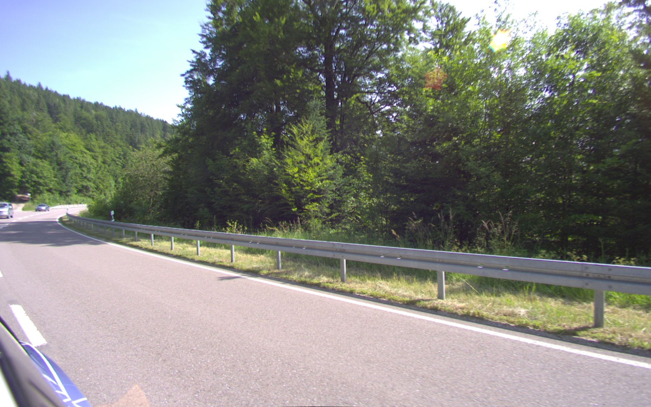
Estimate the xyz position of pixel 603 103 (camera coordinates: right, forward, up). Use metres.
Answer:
(7.57, 9.06, 2.58)

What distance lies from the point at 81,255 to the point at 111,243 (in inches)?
163

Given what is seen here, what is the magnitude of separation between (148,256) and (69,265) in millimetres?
2104

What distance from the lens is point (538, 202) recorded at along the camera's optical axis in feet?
33.3

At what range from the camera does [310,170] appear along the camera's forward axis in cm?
1498

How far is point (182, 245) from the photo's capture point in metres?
14.2

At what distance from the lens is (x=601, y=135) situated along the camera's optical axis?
879cm

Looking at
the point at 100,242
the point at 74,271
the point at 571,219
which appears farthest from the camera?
the point at 100,242

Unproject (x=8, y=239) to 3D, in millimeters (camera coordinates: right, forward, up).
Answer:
(-15492, 16796, -1790)

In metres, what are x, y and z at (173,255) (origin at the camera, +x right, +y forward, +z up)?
(-4.77, 10.97, -1.68)

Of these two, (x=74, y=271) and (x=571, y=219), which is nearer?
(x=74, y=271)

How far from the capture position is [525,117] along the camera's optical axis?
1025 centimetres

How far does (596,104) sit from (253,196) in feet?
46.8

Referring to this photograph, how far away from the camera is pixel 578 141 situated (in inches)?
339

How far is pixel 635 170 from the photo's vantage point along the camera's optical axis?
870 centimetres

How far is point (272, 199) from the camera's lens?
17.3 m

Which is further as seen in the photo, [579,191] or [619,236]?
[579,191]

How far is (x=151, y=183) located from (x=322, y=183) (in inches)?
1910

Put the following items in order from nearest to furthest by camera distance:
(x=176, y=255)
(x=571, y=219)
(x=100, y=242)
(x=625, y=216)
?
(x=625, y=216) → (x=571, y=219) → (x=176, y=255) → (x=100, y=242)

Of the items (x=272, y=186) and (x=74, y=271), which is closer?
(x=74, y=271)

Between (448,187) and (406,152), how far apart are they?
2.64m

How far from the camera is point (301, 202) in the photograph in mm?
15304

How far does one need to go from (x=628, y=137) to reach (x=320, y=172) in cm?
994
